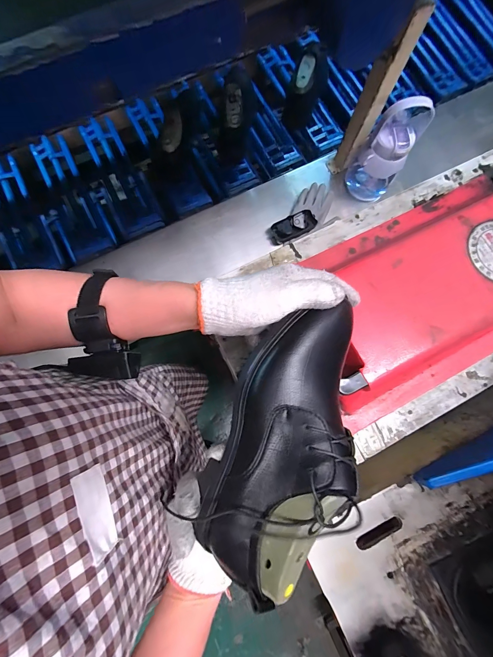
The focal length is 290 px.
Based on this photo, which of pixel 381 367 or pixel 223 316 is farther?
pixel 381 367

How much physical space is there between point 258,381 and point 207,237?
0.552m

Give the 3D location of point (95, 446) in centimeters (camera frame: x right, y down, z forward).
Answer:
(-12.0, 9.3, 23.3)

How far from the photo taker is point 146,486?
29.1 cm

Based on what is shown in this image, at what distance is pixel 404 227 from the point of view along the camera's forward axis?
1.736ft

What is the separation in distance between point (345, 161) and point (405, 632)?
0.930 metres

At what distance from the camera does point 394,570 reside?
0.460 metres

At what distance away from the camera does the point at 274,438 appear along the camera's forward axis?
25.2 cm

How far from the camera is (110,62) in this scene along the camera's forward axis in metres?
0.347

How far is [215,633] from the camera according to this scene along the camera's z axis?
3.973 feet

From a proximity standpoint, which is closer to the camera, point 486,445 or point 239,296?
point 239,296

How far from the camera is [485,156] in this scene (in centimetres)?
62.5

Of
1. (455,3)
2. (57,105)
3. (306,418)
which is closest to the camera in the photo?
(306,418)

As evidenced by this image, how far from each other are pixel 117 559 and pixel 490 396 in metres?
0.732

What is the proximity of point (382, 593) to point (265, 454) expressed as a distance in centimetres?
40.7

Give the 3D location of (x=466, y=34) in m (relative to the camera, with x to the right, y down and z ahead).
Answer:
(0.680, -0.909, 0.909)

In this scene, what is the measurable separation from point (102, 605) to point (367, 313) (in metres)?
0.385

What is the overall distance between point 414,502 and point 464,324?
297 mm

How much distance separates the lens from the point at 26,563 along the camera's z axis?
168 mm

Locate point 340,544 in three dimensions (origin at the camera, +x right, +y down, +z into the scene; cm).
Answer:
(14.7, 34.0, 46.3)

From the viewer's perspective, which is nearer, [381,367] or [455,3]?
[381,367]

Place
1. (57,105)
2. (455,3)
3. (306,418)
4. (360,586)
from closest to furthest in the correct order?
(306,418) < (57,105) < (360,586) < (455,3)

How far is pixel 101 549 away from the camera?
205mm
